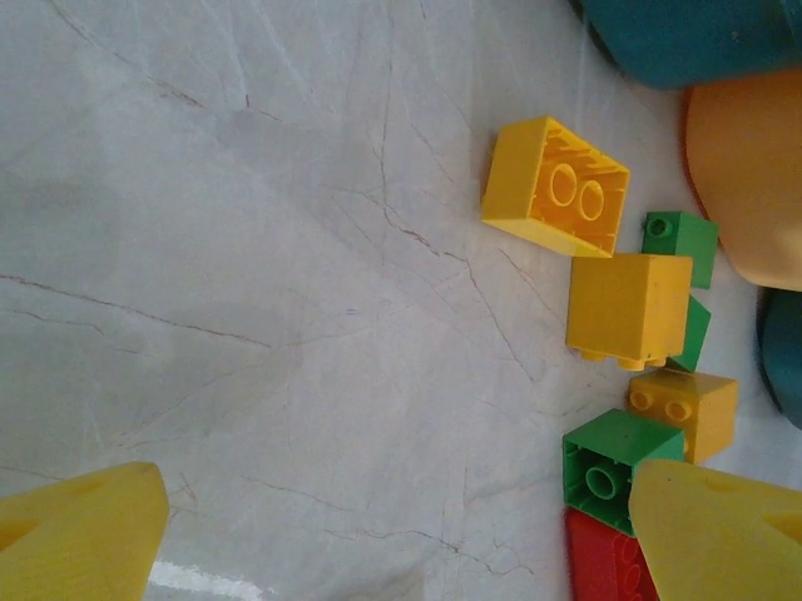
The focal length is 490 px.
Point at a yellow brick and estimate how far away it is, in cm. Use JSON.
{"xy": [697, 403], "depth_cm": 20.6}
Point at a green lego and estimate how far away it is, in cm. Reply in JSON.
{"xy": [605, 450], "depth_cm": 19.1}
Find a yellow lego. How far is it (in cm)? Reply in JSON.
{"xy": [555, 193], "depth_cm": 15.8}
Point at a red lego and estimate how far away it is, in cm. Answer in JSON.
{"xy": [608, 564], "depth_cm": 19.8}
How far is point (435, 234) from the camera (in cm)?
15.4
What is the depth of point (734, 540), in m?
0.07
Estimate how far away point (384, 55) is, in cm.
13.6
